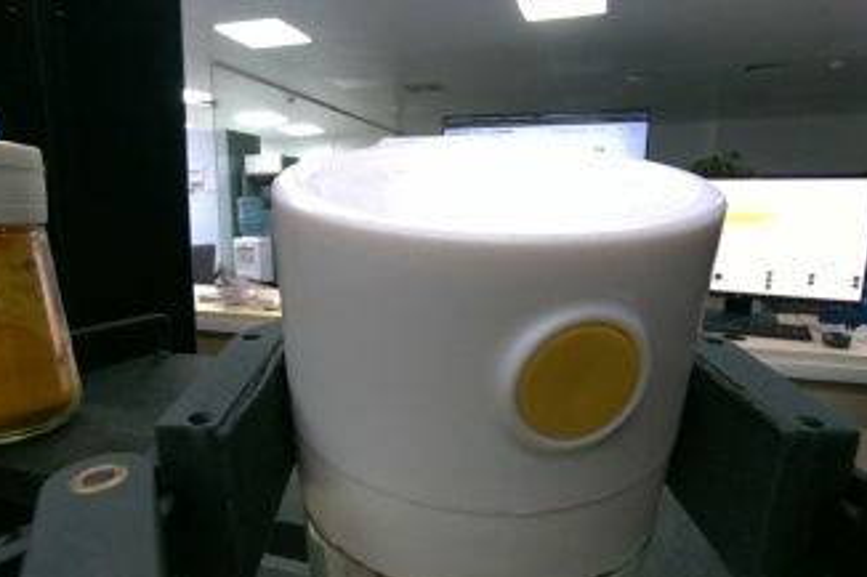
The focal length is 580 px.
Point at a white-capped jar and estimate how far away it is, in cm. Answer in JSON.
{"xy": [495, 386], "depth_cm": 6.0}
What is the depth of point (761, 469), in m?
0.070
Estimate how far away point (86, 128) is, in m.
1.245
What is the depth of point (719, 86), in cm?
481.1
